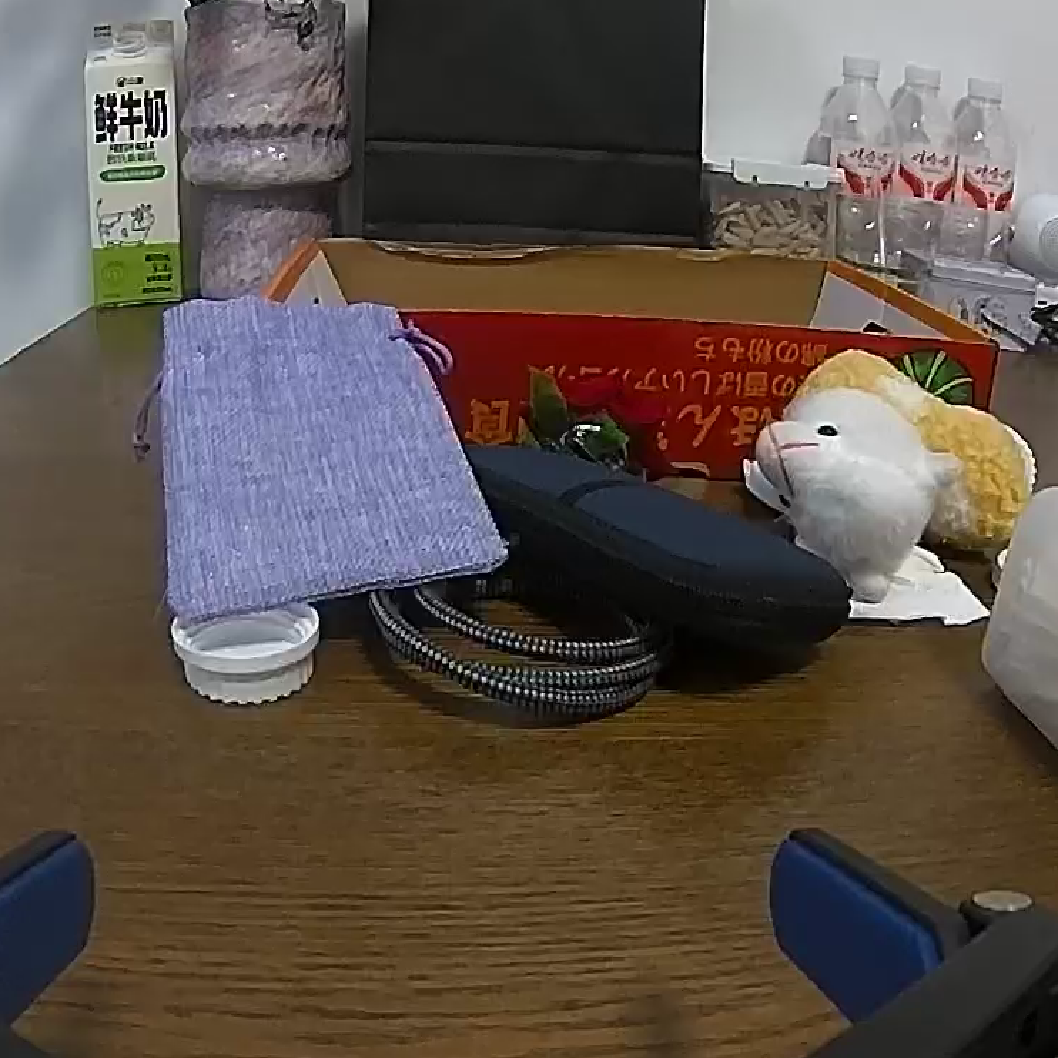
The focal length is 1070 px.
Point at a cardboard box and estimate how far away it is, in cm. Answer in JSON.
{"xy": [715, 332], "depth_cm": 42.0}
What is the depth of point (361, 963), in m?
0.202
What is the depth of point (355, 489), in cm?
32.5
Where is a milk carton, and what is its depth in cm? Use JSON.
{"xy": [129, 63], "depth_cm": 74.5}
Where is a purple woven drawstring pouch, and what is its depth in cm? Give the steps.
Pixel: (318, 475)
Edges: (162, 467), (447, 417)
Size in the image = √((447 - 162)² + (467 - 417)²) = 289 px
Real size ≈ 9.4 cm
Depth = focal length × real size / size in the image = 1070 × 9.4 / 289 = 34.8 cm
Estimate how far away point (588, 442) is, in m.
0.384
